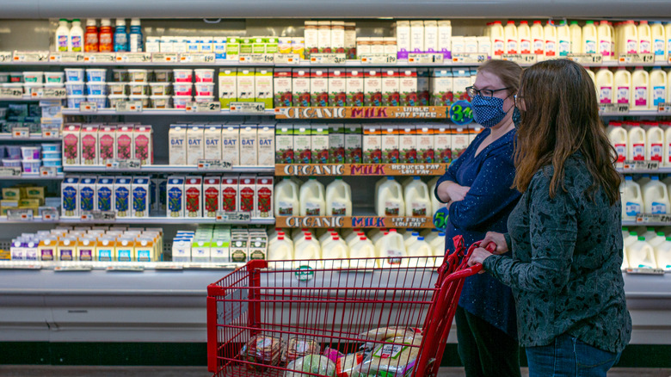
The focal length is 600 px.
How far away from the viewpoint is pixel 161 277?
3.63 meters

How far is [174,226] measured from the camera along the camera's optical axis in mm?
4465

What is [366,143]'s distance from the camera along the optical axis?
390cm

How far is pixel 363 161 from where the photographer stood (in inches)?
155

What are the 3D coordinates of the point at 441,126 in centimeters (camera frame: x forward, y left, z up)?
(397, -71, 42)

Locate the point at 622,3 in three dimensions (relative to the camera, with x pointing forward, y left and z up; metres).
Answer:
(3.34, -1.61, 1.03)

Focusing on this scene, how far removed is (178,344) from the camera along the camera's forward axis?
3719mm

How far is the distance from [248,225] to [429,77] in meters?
1.63

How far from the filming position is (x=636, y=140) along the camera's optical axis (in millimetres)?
4020

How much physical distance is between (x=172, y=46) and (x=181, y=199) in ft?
3.32

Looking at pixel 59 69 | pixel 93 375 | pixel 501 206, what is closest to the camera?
pixel 501 206

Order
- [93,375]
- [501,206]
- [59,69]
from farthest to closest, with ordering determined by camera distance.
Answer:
[59,69], [93,375], [501,206]

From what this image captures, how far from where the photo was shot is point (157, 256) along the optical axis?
4008 mm

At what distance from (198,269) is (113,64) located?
1.49 metres

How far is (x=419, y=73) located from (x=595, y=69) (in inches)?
48.0

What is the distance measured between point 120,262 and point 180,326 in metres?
0.58

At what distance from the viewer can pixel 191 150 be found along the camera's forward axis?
12.9 ft

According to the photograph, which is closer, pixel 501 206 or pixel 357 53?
pixel 501 206

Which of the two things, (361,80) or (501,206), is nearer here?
(501,206)

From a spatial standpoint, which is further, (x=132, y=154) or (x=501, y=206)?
(x=132, y=154)

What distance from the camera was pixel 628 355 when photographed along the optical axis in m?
3.72

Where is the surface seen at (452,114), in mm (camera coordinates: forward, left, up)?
(3715, -726, 463)

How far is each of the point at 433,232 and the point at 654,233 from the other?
58.6 inches
